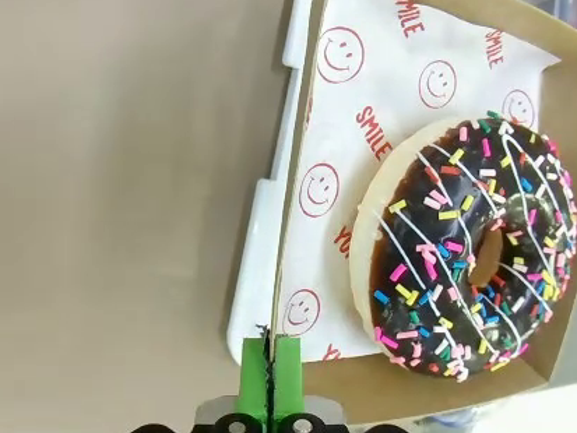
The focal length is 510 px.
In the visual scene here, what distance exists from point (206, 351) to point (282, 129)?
0.216 metres

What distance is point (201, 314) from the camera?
451 mm

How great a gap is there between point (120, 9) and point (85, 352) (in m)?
0.293

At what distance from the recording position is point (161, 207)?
0.415 metres

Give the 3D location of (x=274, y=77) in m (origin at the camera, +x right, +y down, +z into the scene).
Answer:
(-0.012, -0.123, 0.437)

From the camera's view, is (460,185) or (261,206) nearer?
(460,185)

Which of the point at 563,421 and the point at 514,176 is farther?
the point at 563,421

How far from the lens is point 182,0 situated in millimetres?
387

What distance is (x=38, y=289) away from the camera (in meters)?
0.379

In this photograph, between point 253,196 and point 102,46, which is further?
point 253,196

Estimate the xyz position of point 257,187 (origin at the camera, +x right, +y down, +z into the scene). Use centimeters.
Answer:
(-2.6, -2.4, 42.6)

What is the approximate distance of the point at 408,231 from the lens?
165mm

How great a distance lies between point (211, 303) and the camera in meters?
0.452

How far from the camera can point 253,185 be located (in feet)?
1.471

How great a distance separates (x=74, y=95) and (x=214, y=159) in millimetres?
130

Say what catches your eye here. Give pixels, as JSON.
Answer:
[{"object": "donut box", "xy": [372, 69]}]

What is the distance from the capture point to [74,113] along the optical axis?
1.205 ft

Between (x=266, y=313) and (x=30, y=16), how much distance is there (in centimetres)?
32.9
